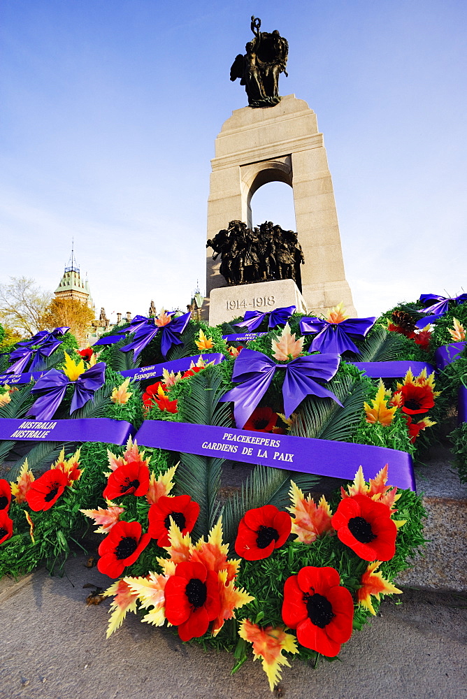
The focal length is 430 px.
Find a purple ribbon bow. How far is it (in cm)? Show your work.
Pixel: (291, 386)
Edges: (220, 399), (336, 370)
Apparent size = √((336 − 220)² + (399 − 370)²) = 120 px
Actual size ≈ 22.3 cm
Distance = focal length × actual size ÷ apparent size = 430 × 22.3 ÷ 120 = 79.9 cm
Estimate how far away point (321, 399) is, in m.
0.77
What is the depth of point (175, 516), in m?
0.67
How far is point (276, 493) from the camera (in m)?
0.69
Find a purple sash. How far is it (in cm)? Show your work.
Pixel: (279, 451)
Edges: (137, 433), (412, 468)
Apparent size = √((412 − 137)² + (468 − 433)²) = 277 px
Actual size ≈ 46.4 cm
Distance = focal length × actual size ÷ apparent size = 430 × 46.4 ÷ 277 = 72.0 cm
